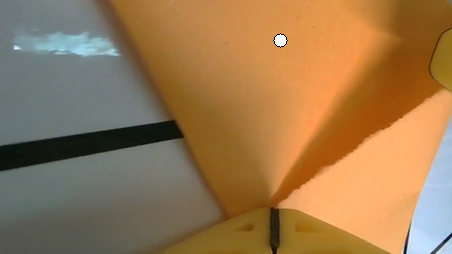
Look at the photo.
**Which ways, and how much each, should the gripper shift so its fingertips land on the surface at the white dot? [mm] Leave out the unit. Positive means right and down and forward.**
+1, -46, +15

